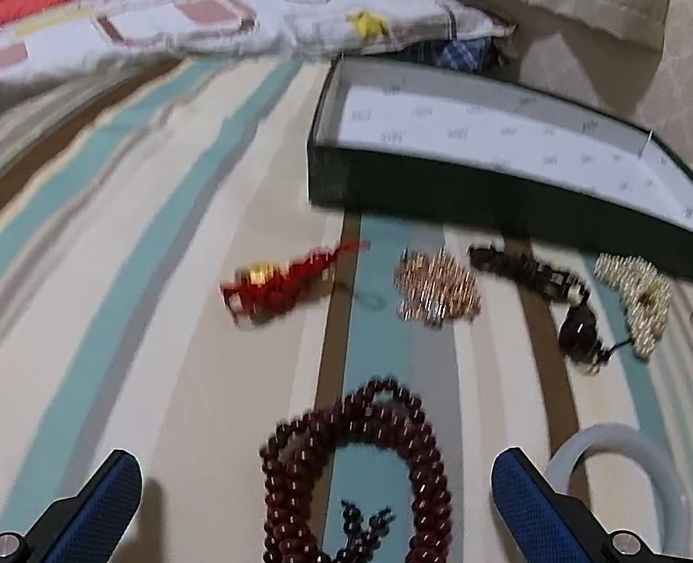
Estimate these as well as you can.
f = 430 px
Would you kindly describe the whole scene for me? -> Several small ornaments are laid out on a striped fabric surface, with an open, shallow box behind them. Two gripper fingertips show at the bottom left and bottom right, and some patterned fabric is visible in the background.
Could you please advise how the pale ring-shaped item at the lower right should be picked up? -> Please grip it gently by its rim and lift it slowly, as it could be breakable.
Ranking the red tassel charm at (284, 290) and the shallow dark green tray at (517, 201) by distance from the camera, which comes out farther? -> the shallow dark green tray
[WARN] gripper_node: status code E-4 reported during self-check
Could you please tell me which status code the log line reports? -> The log line reports status code E-4.
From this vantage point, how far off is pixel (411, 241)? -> 0.198m
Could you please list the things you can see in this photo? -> I can see a dark red string of beads, a red charm with a gold-coloured part, a small pile of pinkish metallic pieces, a dark beaded item, a bunch of pale beads, a pale ring and an open box with a white interior, all on a striped cloth.
